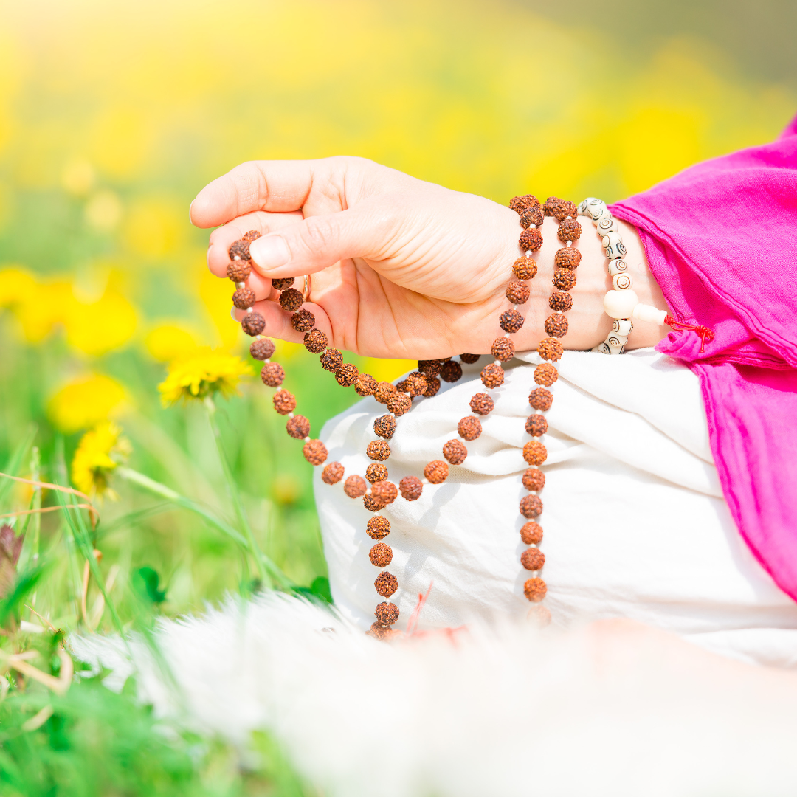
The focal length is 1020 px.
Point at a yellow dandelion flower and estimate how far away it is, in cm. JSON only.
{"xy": [202, 375], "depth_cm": 36.7}
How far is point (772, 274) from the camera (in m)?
0.338
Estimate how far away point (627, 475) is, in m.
0.320
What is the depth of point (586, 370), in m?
0.337
